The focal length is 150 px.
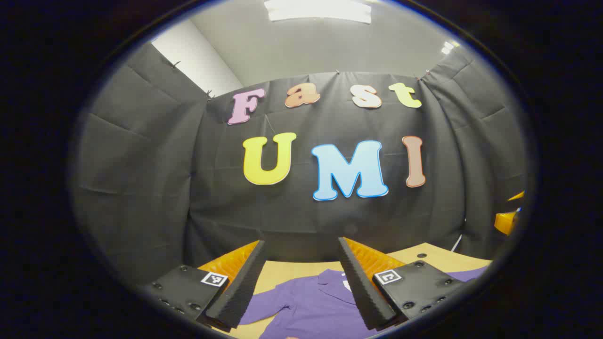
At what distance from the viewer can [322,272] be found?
50.6 centimetres

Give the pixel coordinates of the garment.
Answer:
(306, 306)

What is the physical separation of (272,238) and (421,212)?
83.6cm

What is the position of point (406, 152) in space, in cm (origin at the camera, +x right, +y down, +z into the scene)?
(59.9, -12.3, 69.9)

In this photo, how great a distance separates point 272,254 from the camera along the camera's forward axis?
0.707m

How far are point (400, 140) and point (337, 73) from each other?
0.943 metres

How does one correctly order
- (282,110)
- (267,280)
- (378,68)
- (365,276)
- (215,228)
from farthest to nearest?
(378,68), (282,110), (215,228), (267,280), (365,276)

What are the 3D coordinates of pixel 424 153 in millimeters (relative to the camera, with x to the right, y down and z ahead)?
(723, -124, 658)

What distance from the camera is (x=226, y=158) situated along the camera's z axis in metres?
0.986

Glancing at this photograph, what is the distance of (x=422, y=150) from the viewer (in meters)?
0.665

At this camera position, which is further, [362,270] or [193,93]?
[193,93]

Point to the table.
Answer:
[424,254]

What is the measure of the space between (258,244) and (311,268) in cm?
60.1

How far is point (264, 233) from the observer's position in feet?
2.459

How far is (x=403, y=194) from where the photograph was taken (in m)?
0.643

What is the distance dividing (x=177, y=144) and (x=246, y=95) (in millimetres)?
823

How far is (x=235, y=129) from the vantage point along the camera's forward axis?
42.23 inches

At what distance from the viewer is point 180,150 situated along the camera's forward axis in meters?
0.972

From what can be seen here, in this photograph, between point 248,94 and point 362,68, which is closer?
point 248,94
